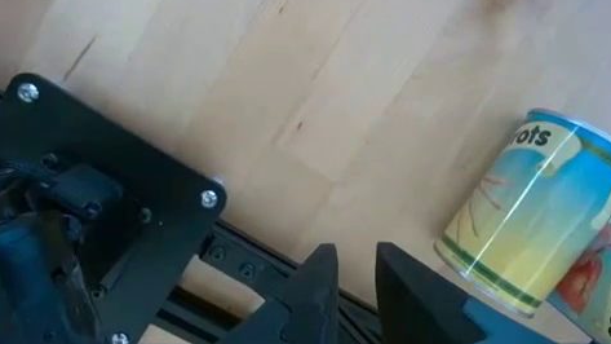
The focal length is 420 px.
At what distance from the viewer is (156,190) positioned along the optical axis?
0.230 metres

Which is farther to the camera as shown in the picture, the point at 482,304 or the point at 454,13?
the point at 454,13

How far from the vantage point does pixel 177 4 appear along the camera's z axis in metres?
0.234

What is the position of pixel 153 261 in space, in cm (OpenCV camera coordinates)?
(-8.7, 5.1, 23.8)

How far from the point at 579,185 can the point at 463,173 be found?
73mm

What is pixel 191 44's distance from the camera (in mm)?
239

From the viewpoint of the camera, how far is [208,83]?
245 mm

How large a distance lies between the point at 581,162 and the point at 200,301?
233 millimetres

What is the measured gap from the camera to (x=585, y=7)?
0.248 meters

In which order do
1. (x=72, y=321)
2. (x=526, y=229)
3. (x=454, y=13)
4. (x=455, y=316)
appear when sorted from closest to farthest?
(x=455, y=316) → (x=72, y=321) → (x=526, y=229) → (x=454, y=13)

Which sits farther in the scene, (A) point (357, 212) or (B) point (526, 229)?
(A) point (357, 212)

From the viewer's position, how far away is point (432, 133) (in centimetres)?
26.0

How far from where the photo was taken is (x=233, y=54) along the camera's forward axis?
242 millimetres

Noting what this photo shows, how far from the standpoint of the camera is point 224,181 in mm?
259

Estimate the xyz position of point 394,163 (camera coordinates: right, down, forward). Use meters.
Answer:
(0.056, -0.005, 0.263)

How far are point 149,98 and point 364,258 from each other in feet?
0.547

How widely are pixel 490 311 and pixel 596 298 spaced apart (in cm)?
19.2

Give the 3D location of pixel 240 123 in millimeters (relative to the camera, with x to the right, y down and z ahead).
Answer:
(-38, -29, 251)

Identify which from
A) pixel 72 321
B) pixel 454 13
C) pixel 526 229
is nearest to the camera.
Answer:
pixel 72 321

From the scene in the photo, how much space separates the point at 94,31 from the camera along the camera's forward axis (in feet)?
0.769

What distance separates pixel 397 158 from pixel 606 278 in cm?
12.8

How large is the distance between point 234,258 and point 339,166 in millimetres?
84

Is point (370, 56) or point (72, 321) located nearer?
point (72, 321)
